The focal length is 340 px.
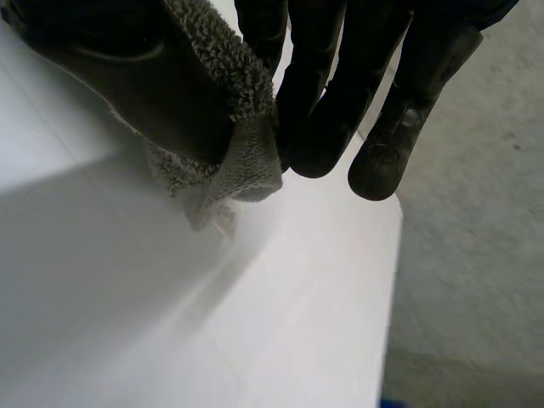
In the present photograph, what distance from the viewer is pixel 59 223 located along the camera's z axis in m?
0.159

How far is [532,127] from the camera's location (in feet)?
1.752

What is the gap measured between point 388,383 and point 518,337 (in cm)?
32.7

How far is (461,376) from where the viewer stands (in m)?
0.756

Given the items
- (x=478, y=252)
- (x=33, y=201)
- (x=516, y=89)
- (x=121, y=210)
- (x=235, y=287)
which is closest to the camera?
(x=33, y=201)

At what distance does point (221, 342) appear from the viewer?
0.207 metres

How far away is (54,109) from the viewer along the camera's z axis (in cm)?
17.7

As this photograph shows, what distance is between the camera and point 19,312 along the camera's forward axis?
13.7 centimetres

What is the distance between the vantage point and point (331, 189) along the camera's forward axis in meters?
0.415

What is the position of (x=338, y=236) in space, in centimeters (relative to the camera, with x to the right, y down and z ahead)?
(7.8, 4.0, 37.6)

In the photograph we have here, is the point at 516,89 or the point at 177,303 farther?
the point at 516,89

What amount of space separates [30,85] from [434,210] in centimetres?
65.1

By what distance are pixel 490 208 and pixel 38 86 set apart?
0.681 meters

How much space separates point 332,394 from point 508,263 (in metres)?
0.533

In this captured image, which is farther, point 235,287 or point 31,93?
point 235,287

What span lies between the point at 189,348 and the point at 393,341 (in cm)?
73.8

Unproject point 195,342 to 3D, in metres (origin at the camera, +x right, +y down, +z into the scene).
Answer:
(-0.043, 0.082, 0.193)

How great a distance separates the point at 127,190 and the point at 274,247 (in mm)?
128

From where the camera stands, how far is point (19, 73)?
0.170 meters

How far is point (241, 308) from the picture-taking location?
0.746 feet

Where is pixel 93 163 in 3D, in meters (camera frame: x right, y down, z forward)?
(-0.096, -0.021, 0.182)

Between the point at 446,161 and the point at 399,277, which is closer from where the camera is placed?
the point at 446,161

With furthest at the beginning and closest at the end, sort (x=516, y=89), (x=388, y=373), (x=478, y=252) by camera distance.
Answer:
(x=388, y=373) > (x=478, y=252) > (x=516, y=89)
